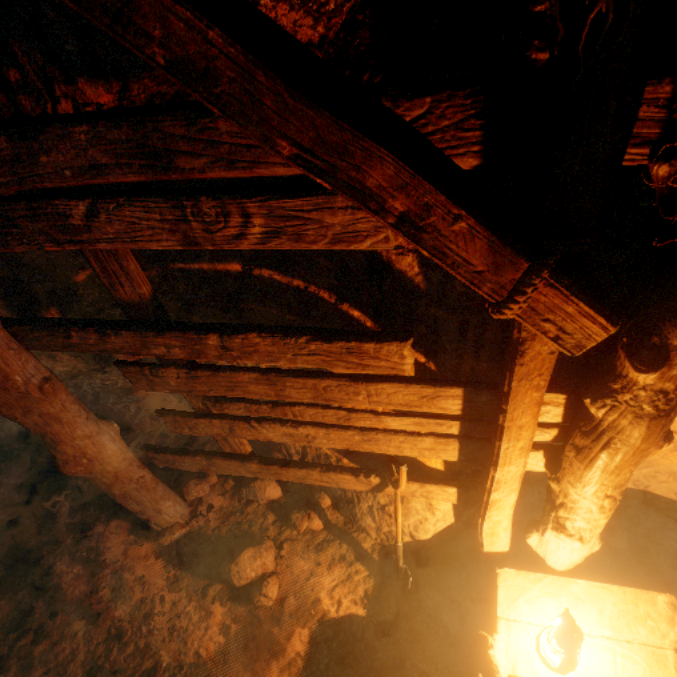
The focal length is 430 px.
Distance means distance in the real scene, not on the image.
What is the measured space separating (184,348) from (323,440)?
101 cm

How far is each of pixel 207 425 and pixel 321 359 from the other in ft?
4.10

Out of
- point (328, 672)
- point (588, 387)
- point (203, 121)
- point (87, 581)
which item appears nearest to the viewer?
point (203, 121)

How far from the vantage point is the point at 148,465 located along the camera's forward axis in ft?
15.4

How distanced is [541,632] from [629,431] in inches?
62.9

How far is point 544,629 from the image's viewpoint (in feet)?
7.62

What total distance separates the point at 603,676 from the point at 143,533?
3.91 meters

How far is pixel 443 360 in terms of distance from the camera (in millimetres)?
2201

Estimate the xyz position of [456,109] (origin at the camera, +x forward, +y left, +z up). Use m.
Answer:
(1.24, -0.34, 0.65)

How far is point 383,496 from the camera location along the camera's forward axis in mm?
3238

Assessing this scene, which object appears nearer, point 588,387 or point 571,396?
point 588,387

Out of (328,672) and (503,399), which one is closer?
(503,399)

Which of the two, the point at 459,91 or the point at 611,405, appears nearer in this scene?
the point at 459,91

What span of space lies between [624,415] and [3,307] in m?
3.64

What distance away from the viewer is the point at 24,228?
204 centimetres

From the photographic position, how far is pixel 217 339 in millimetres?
2236

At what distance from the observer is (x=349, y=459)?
10.9 feet

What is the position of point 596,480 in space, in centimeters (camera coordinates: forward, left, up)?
(181, -117, -65)

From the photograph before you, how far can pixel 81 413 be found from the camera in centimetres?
314

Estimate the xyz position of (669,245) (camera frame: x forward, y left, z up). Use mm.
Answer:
(1133, -921, 255)

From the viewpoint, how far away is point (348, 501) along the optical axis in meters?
3.58

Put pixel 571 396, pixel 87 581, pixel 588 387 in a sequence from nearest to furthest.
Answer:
pixel 588 387, pixel 571 396, pixel 87 581

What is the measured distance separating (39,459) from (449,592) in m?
4.72
